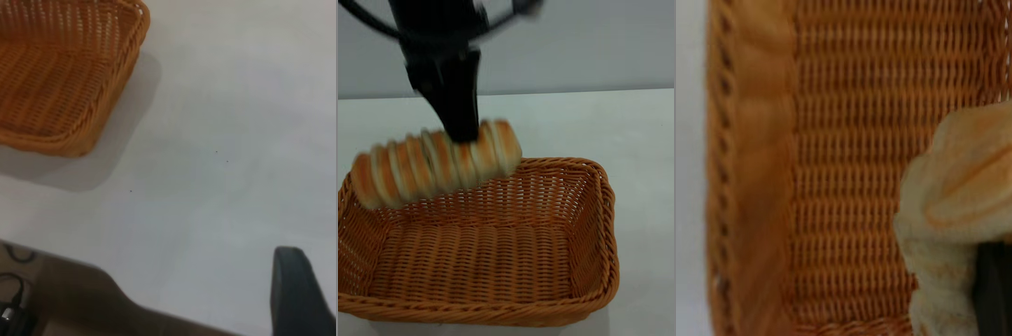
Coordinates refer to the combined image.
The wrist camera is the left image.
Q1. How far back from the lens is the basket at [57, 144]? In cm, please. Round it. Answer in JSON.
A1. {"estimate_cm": 37}

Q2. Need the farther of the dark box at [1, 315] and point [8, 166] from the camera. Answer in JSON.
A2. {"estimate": "dark box at [1, 315]"}

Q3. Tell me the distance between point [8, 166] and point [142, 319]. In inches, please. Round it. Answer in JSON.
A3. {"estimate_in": 29}

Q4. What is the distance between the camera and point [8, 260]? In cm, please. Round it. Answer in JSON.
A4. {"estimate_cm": 118}

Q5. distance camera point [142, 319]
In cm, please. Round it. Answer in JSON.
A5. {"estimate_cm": 108}

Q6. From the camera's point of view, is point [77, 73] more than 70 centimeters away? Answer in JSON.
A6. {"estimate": false}

